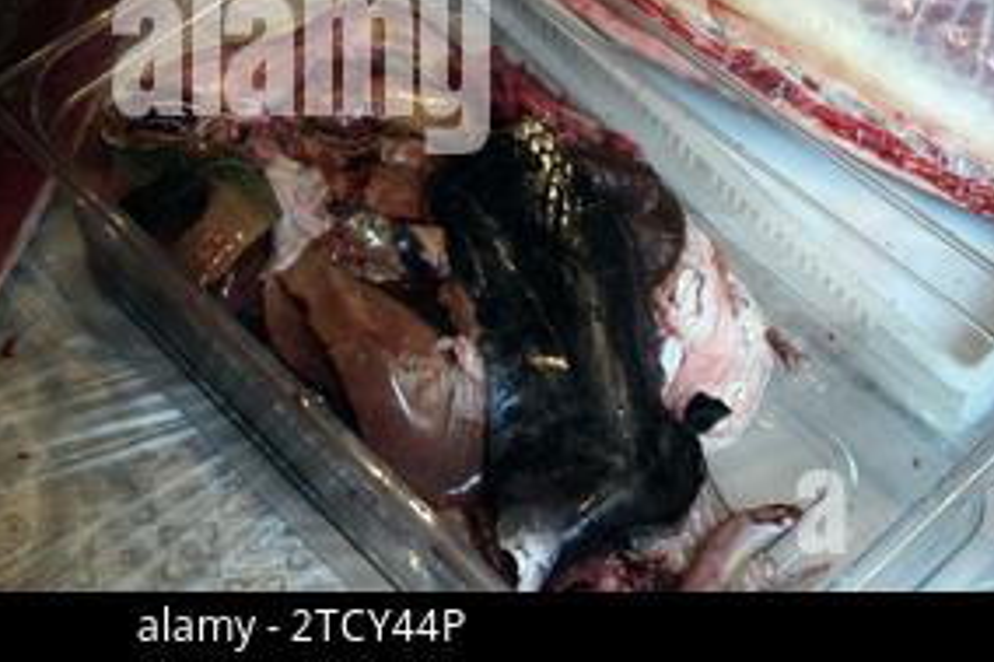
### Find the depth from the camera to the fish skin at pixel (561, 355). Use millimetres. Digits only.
847

